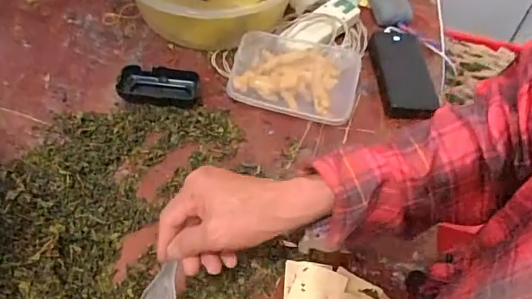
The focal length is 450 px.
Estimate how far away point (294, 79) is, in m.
0.613
